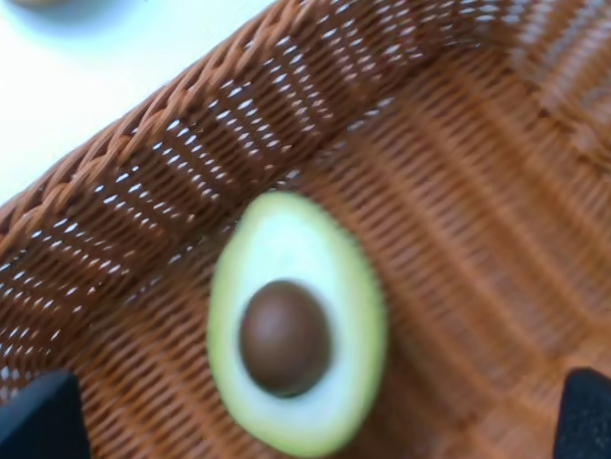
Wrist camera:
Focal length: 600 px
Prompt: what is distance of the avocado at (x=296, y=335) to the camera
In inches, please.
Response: 7.3 in

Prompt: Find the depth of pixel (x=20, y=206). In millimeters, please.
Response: 183 mm

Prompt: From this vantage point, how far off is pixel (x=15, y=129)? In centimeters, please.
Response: 25.6 cm

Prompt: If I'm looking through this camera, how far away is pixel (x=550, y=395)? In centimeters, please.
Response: 22.3 cm

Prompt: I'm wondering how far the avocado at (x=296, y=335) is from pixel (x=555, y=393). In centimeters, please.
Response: 10.4 cm

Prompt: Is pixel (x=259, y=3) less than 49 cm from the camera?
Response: yes

